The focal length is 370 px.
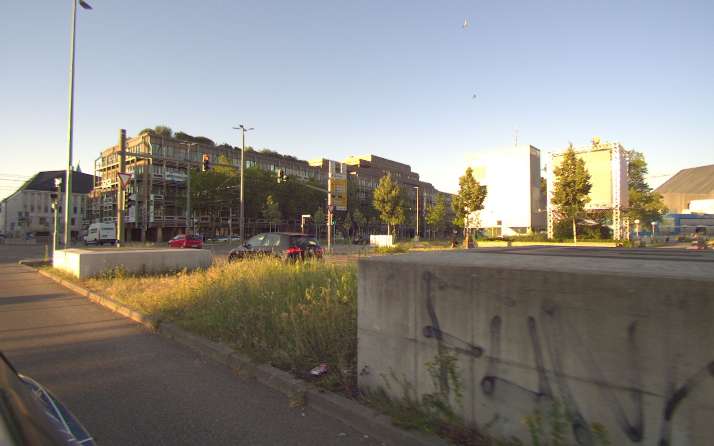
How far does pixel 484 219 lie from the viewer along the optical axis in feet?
180

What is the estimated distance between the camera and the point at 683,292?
178 cm

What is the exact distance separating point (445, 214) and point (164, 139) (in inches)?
2286

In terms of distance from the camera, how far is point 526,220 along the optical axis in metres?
50.9

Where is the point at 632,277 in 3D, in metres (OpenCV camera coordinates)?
(1.39, 0.27, 1.91)

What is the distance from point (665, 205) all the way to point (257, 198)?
8409 cm

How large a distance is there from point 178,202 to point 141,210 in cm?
727

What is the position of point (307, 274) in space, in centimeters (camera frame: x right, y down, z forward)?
(-103, 104, 786)

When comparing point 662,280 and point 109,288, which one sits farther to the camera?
point 109,288

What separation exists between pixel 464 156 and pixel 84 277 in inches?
2118

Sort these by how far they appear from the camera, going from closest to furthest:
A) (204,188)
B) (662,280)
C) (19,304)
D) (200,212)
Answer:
(662,280), (19,304), (204,188), (200,212)

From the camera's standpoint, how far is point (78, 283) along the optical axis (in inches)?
369

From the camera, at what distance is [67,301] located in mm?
7727

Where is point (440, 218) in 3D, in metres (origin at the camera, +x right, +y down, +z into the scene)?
(13.44, -0.69, 60.24)

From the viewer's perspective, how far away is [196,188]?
229 feet

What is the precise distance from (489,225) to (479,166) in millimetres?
8637

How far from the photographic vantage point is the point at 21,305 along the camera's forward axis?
7.37m

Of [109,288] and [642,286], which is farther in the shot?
[109,288]

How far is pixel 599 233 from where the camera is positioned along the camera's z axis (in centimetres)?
3142

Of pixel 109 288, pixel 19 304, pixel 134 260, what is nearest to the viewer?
pixel 19 304

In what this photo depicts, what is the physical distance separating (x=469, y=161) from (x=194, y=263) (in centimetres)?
5073

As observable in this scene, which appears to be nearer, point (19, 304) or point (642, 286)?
point (642, 286)

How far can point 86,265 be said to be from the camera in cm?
1010
